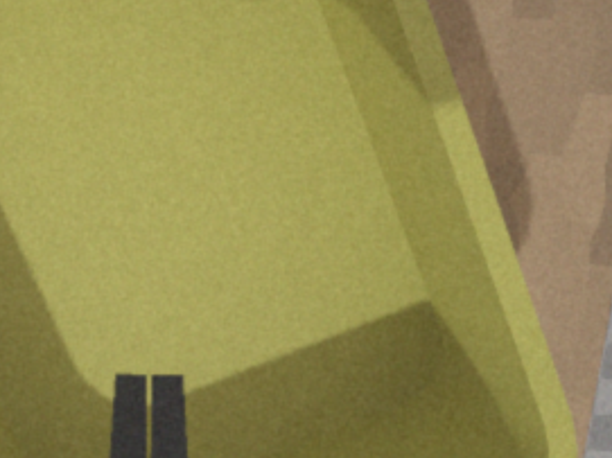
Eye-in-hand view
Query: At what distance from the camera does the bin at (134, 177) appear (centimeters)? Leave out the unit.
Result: 22.6
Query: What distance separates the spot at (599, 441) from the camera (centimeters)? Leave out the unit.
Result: 116.4
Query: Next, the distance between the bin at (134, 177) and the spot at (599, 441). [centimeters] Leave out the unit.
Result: 107.9
